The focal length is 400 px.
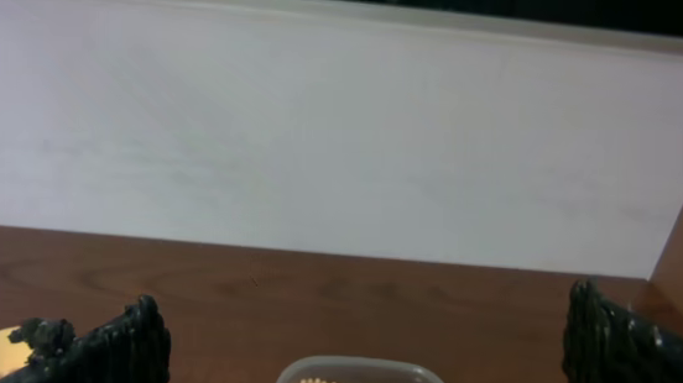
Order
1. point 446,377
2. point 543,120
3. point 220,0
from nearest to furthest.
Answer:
point 446,377 → point 220,0 → point 543,120

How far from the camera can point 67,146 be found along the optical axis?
58.5 centimetres

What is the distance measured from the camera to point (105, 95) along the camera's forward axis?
0.55m

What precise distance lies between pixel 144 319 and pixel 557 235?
2.200 ft

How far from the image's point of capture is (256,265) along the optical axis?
0.62 metres

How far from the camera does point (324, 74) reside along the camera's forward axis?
0.53m

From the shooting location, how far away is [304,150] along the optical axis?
57.9 cm

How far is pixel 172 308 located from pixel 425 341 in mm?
330

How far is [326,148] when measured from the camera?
1.897 feet

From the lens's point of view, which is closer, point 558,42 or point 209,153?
point 558,42

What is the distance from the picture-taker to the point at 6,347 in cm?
36.5

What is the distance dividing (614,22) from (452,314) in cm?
45.3

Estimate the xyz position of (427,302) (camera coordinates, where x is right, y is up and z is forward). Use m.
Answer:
(0.124, -0.159, 0.573)

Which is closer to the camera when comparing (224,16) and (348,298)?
(224,16)

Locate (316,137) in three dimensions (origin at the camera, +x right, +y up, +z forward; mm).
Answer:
(-35, 76, 571)

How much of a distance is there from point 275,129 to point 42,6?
0.32m

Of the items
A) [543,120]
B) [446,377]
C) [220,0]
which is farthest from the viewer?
[543,120]

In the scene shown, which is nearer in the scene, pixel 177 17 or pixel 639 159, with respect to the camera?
pixel 177 17

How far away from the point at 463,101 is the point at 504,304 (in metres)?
0.30

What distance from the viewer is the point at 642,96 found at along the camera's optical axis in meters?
0.54

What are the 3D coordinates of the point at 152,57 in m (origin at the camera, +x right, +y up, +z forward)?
(-0.245, 0.175, 0.529)

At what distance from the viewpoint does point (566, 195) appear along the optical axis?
60.2cm
